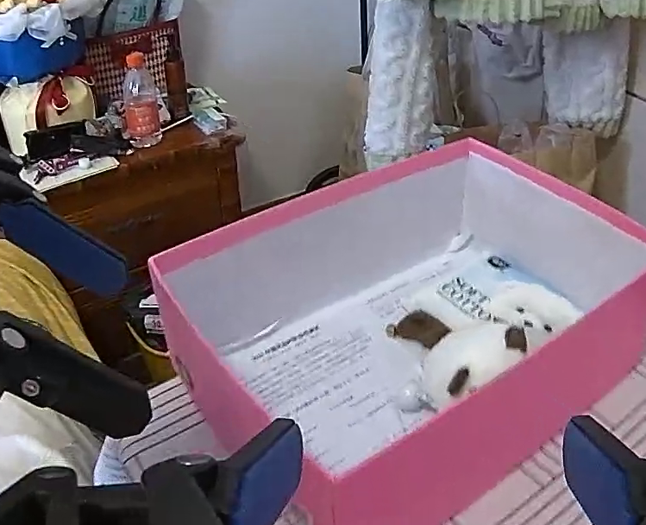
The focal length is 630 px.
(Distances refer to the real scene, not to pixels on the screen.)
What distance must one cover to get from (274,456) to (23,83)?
118.4 centimetres

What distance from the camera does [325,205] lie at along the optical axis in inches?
18.03

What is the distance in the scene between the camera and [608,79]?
1.188 metres

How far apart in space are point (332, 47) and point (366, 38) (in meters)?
0.090

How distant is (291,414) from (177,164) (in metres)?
0.812

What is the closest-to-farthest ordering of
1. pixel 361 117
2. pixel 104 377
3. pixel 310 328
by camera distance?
pixel 104 377 < pixel 310 328 < pixel 361 117

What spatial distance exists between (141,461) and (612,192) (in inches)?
50.29

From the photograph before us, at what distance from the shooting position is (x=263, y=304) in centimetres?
46.4

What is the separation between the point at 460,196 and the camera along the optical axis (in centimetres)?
54.2

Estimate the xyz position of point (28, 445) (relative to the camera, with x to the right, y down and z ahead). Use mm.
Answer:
(-363, 212, 697)

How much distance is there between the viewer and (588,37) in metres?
1.149

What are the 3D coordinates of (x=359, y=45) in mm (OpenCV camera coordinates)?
(82, -568, 1624)

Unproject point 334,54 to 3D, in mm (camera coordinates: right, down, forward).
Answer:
(18, -536, 1613)

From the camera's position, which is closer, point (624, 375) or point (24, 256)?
point (624, 375)

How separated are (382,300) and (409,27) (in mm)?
642

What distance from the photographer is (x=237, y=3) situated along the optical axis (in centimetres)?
142.6

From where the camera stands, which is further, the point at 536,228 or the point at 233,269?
the point at 536,228

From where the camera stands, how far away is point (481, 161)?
510 mm

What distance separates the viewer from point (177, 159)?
113.8 centimetres

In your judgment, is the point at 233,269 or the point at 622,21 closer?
the point at 233,269

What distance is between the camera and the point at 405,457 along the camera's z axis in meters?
0.278

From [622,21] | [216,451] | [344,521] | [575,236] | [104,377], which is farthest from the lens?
[622,21]

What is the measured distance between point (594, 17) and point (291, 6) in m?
0.743
